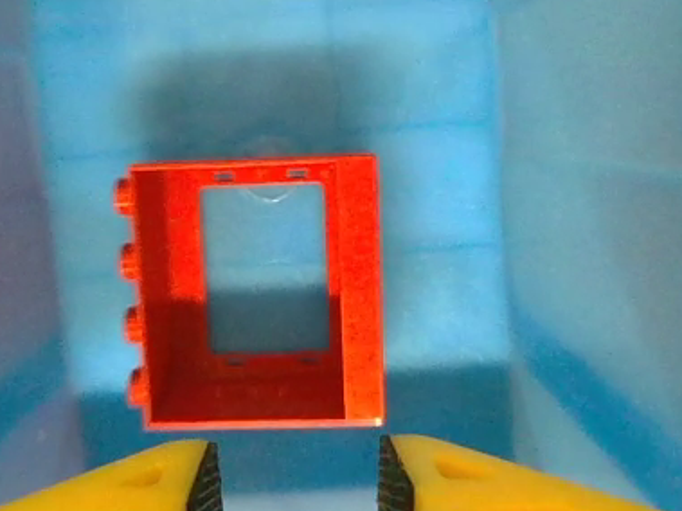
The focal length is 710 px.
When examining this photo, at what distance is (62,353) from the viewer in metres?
0.20

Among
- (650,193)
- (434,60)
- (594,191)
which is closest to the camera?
(650,193)

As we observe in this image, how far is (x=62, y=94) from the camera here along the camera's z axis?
189 millimetres

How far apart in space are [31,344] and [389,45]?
0.12 m

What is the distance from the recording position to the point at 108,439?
205mm

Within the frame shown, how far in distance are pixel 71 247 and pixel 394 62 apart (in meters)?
0.10

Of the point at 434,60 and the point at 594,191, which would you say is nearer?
the point at 594,191

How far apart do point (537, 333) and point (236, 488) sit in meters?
0.10

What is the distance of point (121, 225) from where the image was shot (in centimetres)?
19.5

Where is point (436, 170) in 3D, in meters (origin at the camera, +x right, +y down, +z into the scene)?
(0.026, -0.024, 0.194)

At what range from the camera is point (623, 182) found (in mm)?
128

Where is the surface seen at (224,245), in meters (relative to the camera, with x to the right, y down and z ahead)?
(-0.033, -0.003, 0.196)

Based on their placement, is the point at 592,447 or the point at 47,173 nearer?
the point at 592,447

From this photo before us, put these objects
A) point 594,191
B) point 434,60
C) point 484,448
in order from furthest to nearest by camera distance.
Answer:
point 484,448 > point 434,60 > point 594,191

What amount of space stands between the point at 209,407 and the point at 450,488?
114 mm

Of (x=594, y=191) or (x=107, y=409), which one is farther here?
(x=107, y=409)

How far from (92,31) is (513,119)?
11.6cm

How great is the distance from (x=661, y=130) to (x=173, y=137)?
0.13 meters

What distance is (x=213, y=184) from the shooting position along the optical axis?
0.19m

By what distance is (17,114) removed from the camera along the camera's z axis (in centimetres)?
17.8

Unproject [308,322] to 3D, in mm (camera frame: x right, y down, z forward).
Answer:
(-9, 19, 200)

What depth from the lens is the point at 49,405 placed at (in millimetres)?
186

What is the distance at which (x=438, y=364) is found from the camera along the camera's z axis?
0.20m
